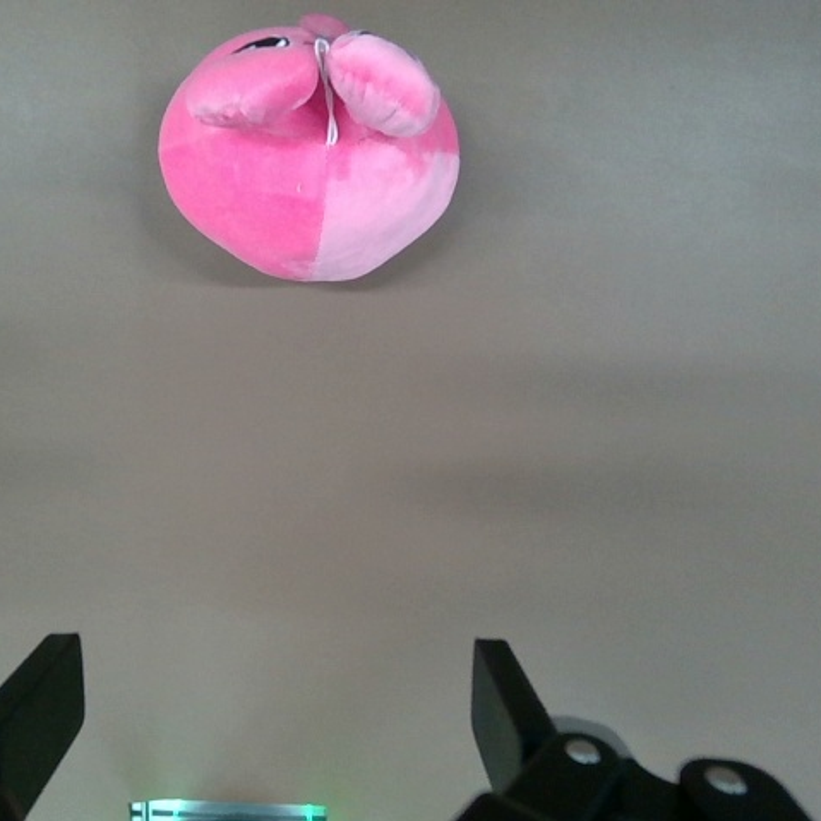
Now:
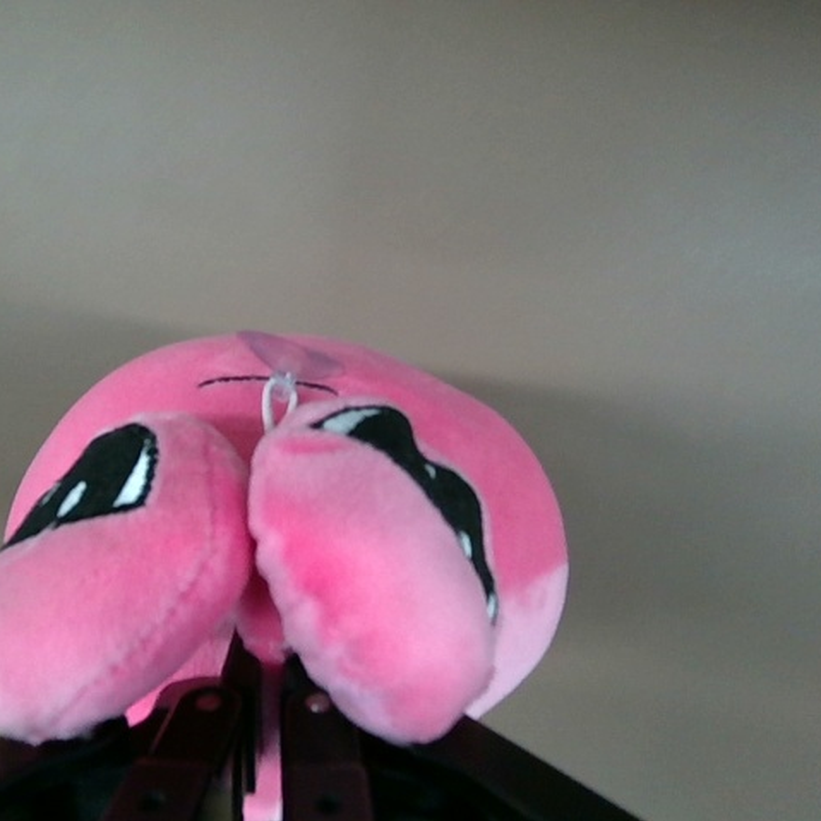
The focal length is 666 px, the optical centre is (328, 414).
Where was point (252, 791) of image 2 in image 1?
moved
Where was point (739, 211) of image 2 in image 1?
[439, 26]
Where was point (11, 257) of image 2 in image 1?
out of view
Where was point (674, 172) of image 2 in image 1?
[385, 0]
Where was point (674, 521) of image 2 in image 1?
[436, 282]
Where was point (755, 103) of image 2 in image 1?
out of view
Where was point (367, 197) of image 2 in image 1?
[156, 46]
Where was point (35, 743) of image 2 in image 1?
on the gripper
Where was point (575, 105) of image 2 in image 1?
out of view
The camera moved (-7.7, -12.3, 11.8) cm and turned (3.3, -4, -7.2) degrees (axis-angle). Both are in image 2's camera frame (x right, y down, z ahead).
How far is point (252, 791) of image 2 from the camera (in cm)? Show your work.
Same point in image 1: it moved, so can't triangulate
Depth by eye ≈ 13.0 cm
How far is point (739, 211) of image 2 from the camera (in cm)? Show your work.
Same point in image 1: (439, 26)
Lens distortion: small
Corrected for the turn = (439, 26) rotated by (-3.3, 4, 7.2) degrees = (528, 89)
Disparity in x = 528 - 739 = -211 px
Pixels from centre = 528 - 328 = 200 px
Depth = (focal length * move right - pixels from centre * move ahead) / disparity = (666 * (-7.7) - 200 * 11.8) / (-211) = (-5128.2 - 2360) / (-211) = -7488.2 / (-211) = 35.5 cm
